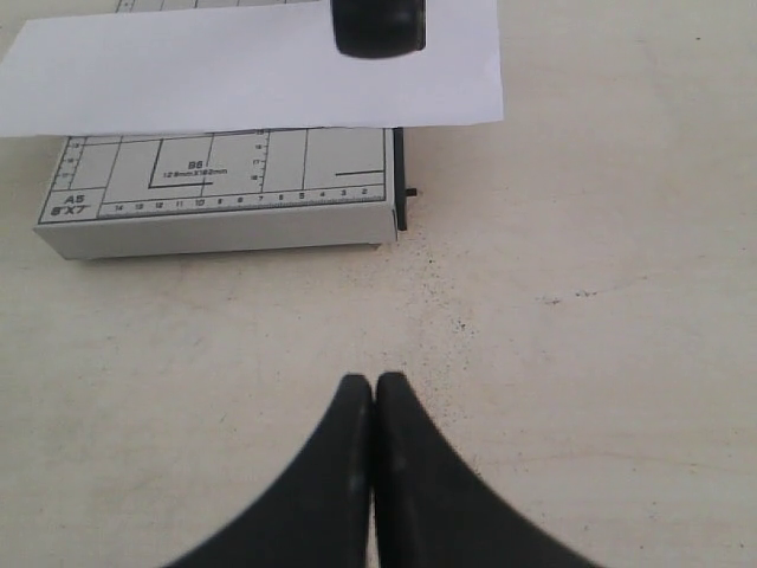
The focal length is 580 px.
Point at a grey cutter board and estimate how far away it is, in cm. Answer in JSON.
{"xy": [256, 189], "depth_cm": 28.5}
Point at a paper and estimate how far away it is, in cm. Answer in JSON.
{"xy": [208, 70], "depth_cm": 33.7}
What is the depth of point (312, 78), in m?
0.322
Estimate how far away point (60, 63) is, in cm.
35.9
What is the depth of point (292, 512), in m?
0.070
